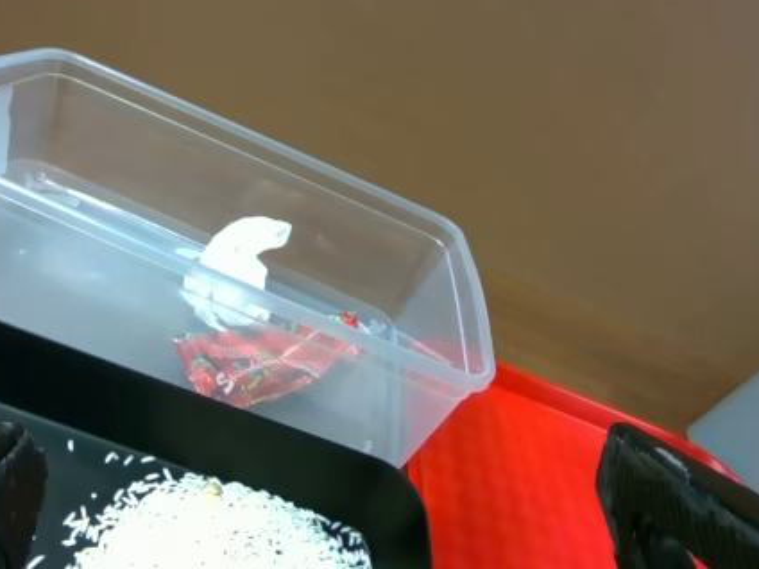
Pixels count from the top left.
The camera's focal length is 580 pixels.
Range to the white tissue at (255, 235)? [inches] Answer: 15.0 inches
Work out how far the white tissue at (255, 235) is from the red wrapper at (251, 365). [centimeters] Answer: 12.3 centimeters
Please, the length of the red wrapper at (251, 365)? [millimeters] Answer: 74 millimeters
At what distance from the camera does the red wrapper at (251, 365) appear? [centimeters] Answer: 27.6 centimeters
